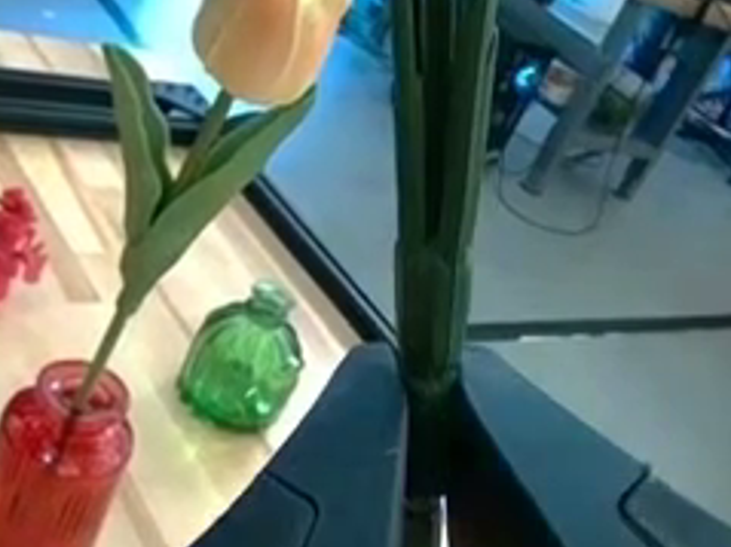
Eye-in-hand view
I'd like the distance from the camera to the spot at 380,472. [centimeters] 7.5 cm
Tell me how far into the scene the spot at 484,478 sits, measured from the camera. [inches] 3.3 in
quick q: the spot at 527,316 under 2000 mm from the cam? no
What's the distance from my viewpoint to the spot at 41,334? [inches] 23.2 in
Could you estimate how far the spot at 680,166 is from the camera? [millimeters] 4790 mm
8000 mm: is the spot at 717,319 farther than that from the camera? no
